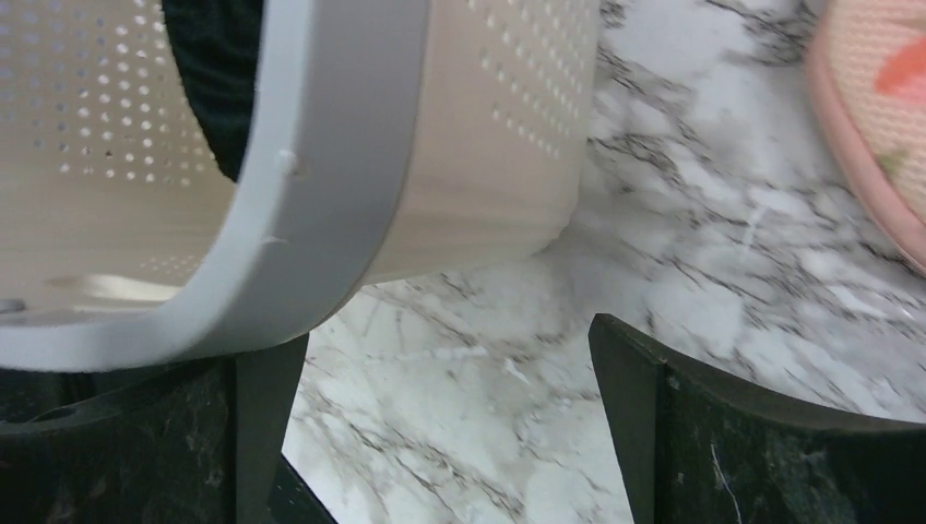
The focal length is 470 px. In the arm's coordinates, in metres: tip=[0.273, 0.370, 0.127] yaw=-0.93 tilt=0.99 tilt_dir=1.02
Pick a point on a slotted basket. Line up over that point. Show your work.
Slotted basket: at (328, 164)
Spot straight below the gripper: (555, 302)
Gap right in the image ~ 0.027 m, after correcting for the viewing angle (in raw pixels, the point is left of the landing spot)
Gap up in the image ~ 0.032 m
Image right, in the arm's axes = (cos(yaw), sin(yaw)) = (cos(-0.93), sin(-0.93)) = (0.598, -0.802)
Image up, in the arm's axes = (-sin(yaw), cos(yaw)) = (0.802, 0.598)
Move = gap right * image right + gap up * image up = 0.027 * (0.598, -0.802) + 0.032 * (0.802, 0.598) = (0.042, -0.003) m
Goal = tip + move = (0.273, 0.370) + (0.042, -0.003) = (0.315, 0.367) m
Length of the move = sqrt(0.042**2 + (-0.003)**2) = 0.042 m
Lined up to begin with (within 0.02 m)? 0.042 >= 0.02, so no
